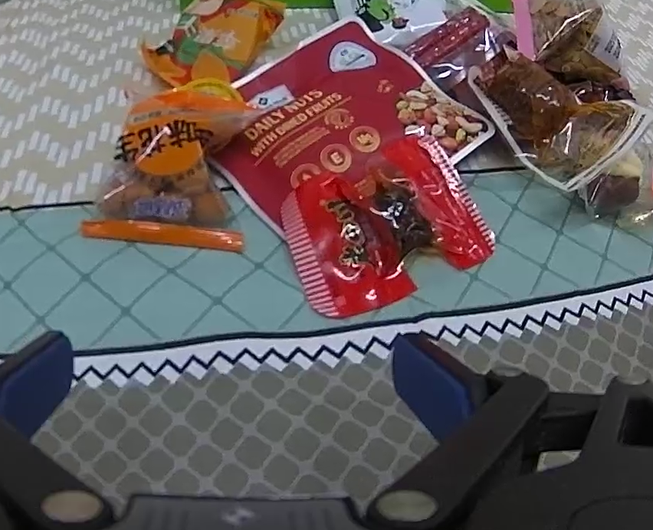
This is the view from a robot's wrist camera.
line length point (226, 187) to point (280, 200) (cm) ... 2.8
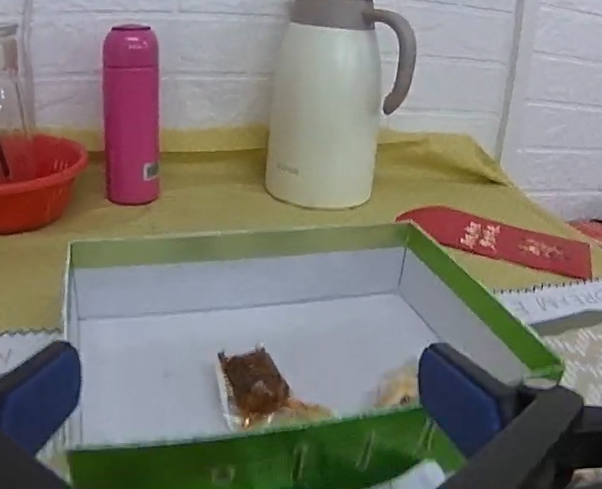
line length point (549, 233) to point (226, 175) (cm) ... 40.9
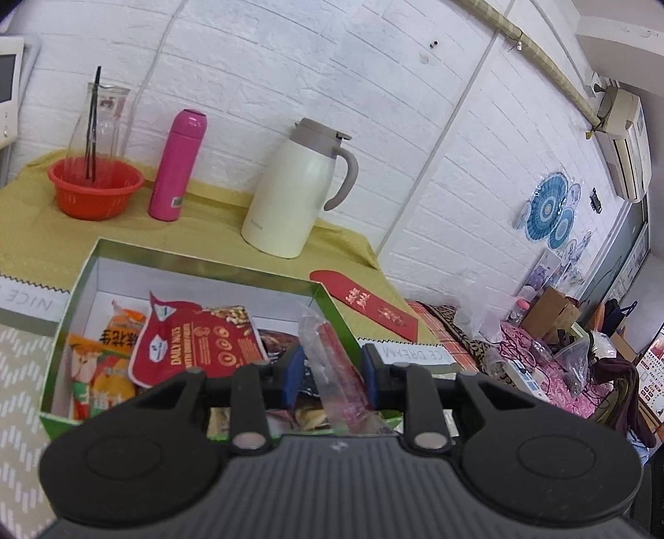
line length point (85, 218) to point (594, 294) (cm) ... 299.1
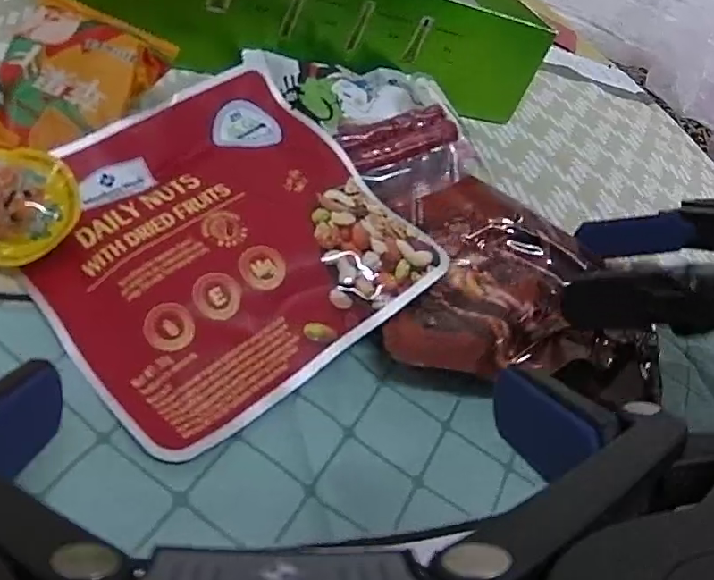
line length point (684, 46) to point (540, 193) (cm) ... 84.5
